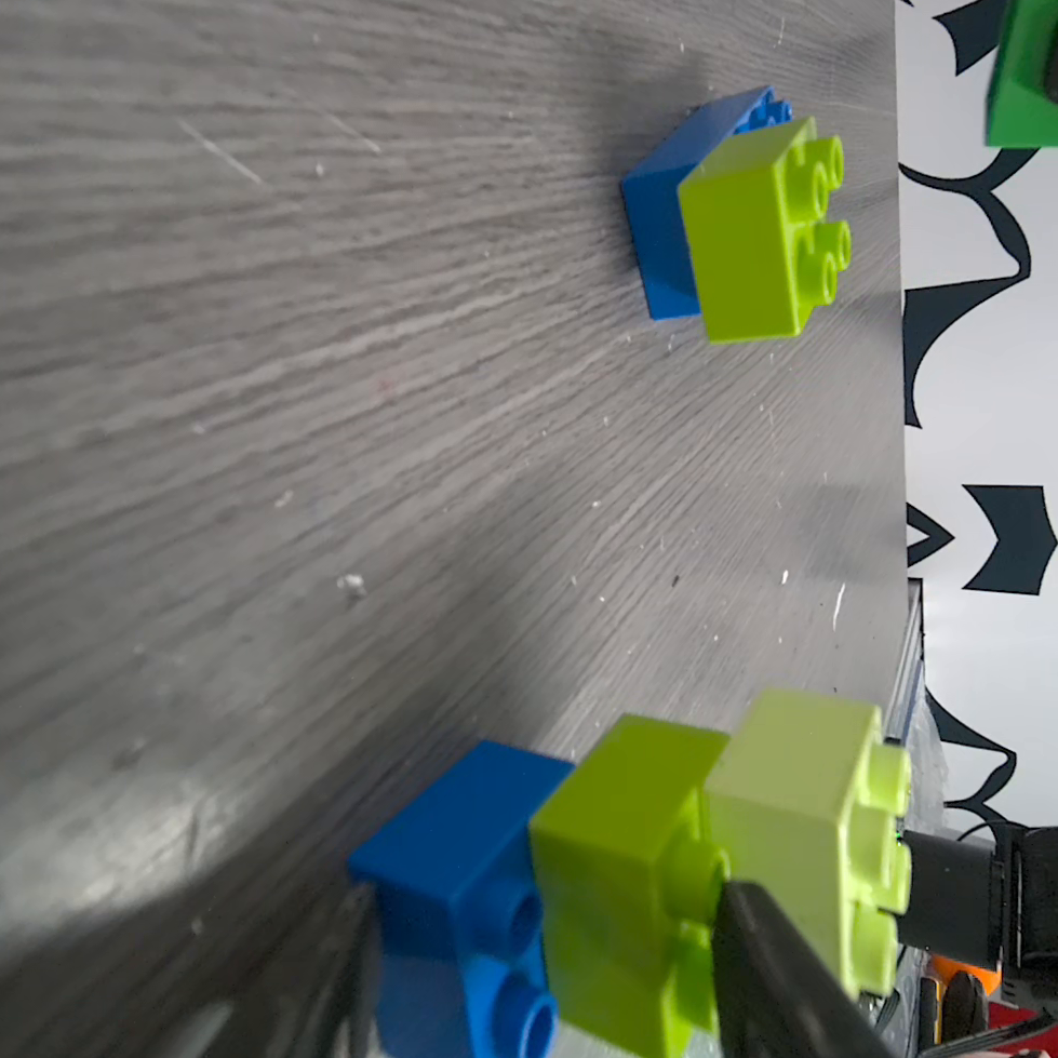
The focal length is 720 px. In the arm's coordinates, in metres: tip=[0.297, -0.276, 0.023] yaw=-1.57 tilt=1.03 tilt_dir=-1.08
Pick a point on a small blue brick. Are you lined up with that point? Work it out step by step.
Small blue brick: at (467, 1009)
Going straight down, the gripper lands at: (519, 933)
Gap right in the picture ≈ -0.014 m
Gap up in the picture ≈ -0.001 m
Picture right, in the arm's axes = (cos(yaw), sin(yaw)) = (cos(-1.57), sin(-1.57)) = (0.001, -1.000)
Picture up, in the arm's axes = (-sin(yaw), cos(yaw)) = (1.000, 0.001)
Move = gap right × picture right + gap up × picture up = -0.014 × (0.001, -1.000) + (-0.001) × (1.000, 0.001) = (-0.001, 0.014) m
New position = tip + move = (0.297, -0.276) + (-0.001, 0.014) = (0.296, -0.262) m
Distance to move = √((-0.001)² + 0.014²) = 0.014 m
Lined up (within 0.02 m)? 0.014 < 0.02, so yes
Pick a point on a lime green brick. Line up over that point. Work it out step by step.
Lime green brick: at (769, 253)
Going straight down, the gripper lands at: (519, 933)
Gap right in the picture ≈ 0.057 m
Gap up in the picture ≈ 0.093 m
Picture right, in the arm's axes = (cos(yaw), sin(yaw)) = (cos(-1.57), sin(-1.57)) = (0.001, -1.000)
Picture up, in the arm's axes = (-sin(yaw), cos(yaw)) = (1.000, 0.001)
Move = gap right × picture right + gap up × picture up = 0.057 × (0.001, -1.000) + 0.093 × (1.000, 0.001) = (0.093, -0.057) m
New position = tip + move = (0.297, -0.276) + (0.093, -0.057) = (0.390, -0.333) m
Distance to move = √(0.093² + (-0.057)²) = 0.109 m
Lined up to begin with (within 0.02 m)? 0.109 ≥ 0.02, so no
